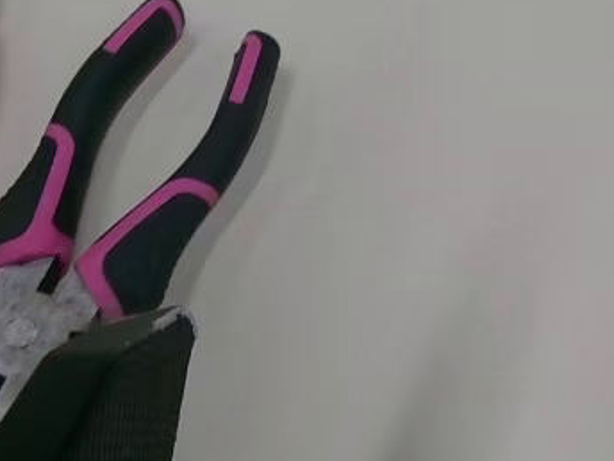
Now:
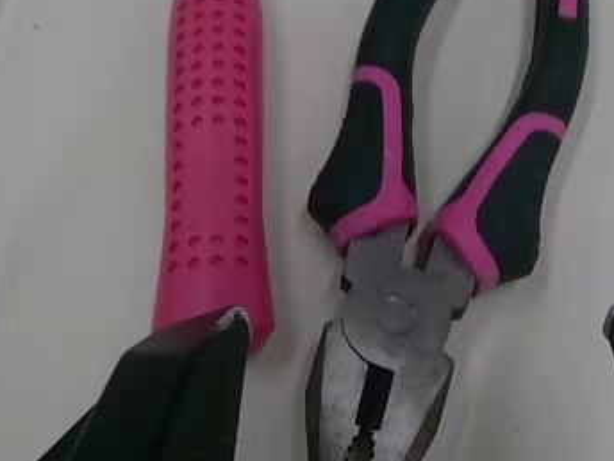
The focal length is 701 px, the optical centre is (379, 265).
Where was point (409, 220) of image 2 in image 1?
[54, 255]
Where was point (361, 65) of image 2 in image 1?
[52, 122]
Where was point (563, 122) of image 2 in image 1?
[214, 188]
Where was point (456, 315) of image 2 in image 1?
[73, 336]
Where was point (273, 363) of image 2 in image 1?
out of view
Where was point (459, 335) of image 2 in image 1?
hidden
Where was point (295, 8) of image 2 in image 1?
[22, 63]
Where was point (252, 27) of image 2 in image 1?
out of view
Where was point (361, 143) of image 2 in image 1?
[26, 188]
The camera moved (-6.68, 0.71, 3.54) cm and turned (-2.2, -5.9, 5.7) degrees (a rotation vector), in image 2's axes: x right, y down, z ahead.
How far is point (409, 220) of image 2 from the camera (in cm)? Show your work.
Match in image 1: (54, 255)
Lens distortion: small
Corrected for the turn = (54, 255) rotated by (2.2, 5.9, -5.7) degrees = (137, 257)
Parallax in x = 137 - 409 = -272 px
Pixels from centre = 137 - 379 = -242 px
Depth = (focal length · move right - pixels from centre · move ahead) / parallax = (701 · (-6.68) - (-242) · 3.54) / (-272) = (-4682.68 - (-856.68)) / (-272) = -3826 / (-272) = 14.1 cm
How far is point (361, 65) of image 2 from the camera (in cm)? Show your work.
Match in image 1: (52, 122)
Lens distortion: small
Corrected for the turn = (52, 122) rotated by (2.2, 5.9, -5.7) degrees = (121, 129)
Parallax in x = 121 - 361 = -240 px
Pixels from centre = 121 - 379 = -258 px
Depth = (focal length · move right - pixels from centre · move ahead) / parallax = (701 · (-6.68) - (-258) · 3.54) / (-240) = (-4682.68 - (-913.32)) / (-240) = -3769.36 / (-240) = 15.7 cm
